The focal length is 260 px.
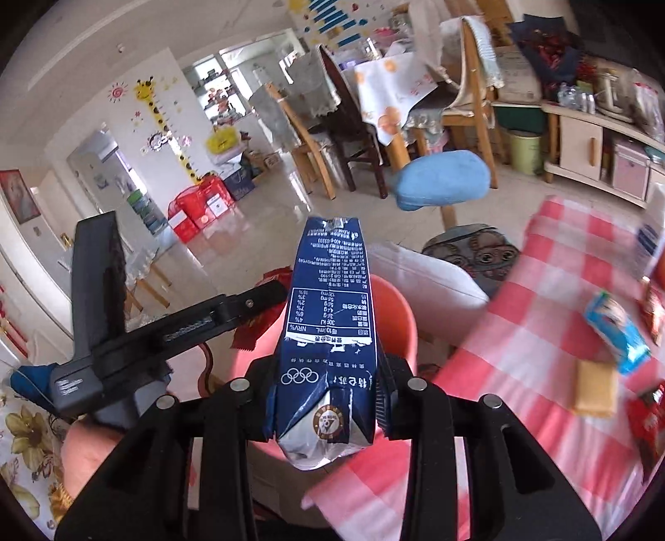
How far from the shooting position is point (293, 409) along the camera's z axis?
80 mm

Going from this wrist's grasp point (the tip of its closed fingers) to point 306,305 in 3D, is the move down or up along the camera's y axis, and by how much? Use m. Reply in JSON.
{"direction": "up", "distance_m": 0.022}

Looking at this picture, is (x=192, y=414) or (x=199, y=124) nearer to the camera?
(x=192, y=414)

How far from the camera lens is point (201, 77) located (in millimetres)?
2653

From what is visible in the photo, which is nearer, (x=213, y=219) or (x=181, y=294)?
(x=181, y=294)

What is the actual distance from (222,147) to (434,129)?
2.42 m

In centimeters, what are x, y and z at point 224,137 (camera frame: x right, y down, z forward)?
(-122.7, -158.1, 251.5)

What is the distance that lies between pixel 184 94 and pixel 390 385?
11.779ft

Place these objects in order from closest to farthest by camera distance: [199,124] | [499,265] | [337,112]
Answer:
1. [499,265]
2. [337,112]
3. [199,124]

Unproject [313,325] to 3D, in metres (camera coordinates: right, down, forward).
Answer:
(-0.006, 0.022, 0.102)

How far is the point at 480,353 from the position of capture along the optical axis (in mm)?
224

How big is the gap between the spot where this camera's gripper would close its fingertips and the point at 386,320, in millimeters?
172

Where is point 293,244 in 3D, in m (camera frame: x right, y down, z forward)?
(-0.212, -0.160, 1.497)

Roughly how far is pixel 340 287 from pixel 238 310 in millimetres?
55

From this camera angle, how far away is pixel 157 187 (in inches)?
95.16

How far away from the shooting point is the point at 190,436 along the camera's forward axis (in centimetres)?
6.1

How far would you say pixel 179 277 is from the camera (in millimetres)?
1977

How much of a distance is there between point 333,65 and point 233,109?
310.9 centimetres

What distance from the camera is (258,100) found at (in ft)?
4.45

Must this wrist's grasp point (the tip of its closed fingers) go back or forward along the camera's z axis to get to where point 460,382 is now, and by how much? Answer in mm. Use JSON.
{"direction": "forward", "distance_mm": 83}

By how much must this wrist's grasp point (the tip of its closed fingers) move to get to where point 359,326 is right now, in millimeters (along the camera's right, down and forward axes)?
(11, -14, -26)

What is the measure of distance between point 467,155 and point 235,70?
14.117 feet

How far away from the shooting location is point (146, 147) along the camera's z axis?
84.59 inches

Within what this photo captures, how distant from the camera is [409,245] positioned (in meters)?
1.07

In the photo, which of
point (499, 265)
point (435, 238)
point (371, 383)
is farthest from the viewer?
point (435, 238)

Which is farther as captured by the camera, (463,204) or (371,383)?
(463,204)

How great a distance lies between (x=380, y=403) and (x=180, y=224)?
293.6 centimetres
